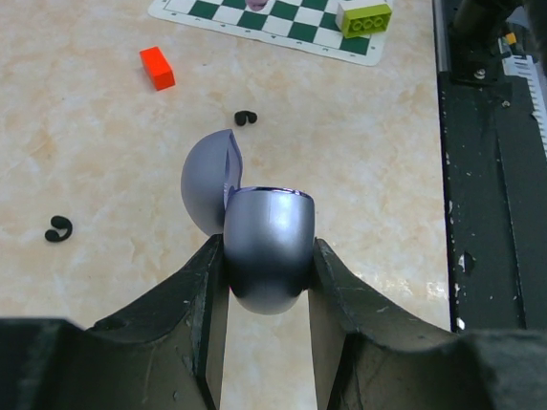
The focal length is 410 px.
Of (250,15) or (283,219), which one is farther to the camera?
(250,15)

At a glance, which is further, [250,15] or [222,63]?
[250,15]

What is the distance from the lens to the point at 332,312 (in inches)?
3.25

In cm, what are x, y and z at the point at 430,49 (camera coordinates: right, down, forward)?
(21.9, -21.7, 57.0)

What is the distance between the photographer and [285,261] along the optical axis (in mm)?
113

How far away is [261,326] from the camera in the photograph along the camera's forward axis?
0.375m

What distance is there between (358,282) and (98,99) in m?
0.484

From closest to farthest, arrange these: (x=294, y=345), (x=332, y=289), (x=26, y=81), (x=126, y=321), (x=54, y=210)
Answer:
(x=126, y=321)
(x=332, y=289)
(x=294, y=345)
(x=54, y=210)
(x=26, y=81)

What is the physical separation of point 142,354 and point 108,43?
59.5 cm

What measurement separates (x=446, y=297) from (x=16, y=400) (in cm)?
41.5

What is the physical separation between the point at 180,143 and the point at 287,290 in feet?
1.256

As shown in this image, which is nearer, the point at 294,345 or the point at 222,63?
the point at 294,345

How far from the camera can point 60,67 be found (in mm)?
523

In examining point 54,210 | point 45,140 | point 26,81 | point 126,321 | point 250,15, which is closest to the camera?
point 126,321

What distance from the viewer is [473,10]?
52.6cm

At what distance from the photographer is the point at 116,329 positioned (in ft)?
0.227

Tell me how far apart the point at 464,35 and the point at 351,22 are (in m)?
0.155

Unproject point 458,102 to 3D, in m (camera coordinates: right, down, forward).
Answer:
(0.233, -0.129, 0.518)

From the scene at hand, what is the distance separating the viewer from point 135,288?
1.266 feet

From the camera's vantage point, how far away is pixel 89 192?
1.424 feet

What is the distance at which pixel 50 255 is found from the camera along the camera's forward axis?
0.397m

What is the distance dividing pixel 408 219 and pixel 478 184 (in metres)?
0.095

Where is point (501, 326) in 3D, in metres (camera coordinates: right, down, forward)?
(0.209, 0.111, 0.382)
